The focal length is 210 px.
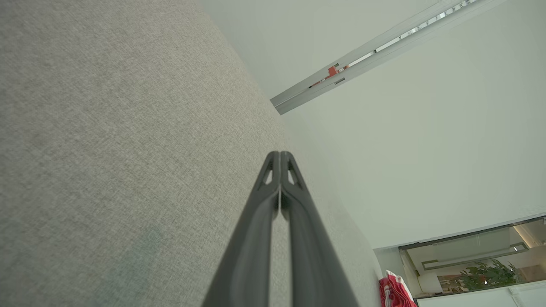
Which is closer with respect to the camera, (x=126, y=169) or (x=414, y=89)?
(x=126, y=169)

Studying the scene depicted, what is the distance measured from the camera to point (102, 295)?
0.366ft

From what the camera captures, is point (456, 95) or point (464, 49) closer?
point (464, 49)

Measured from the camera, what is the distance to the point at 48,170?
111 mm

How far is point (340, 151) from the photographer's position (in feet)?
2.686

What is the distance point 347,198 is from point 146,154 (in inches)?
37.16

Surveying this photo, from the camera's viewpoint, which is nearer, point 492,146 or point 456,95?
point 456,95

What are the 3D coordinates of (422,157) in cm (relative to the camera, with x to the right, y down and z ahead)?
(56.7, 4.4, 77.3)

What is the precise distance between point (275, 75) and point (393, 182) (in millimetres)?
654

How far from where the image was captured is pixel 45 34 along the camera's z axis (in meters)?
0.132

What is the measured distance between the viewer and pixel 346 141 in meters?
0.791

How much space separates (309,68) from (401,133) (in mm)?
408

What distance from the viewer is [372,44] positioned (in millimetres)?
596

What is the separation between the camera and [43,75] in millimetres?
123

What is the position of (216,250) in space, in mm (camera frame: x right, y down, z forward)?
(-49, 92, 180)

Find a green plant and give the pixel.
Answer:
[486, 275]

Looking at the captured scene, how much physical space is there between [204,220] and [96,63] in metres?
0.152

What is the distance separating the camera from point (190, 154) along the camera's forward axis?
194 mm
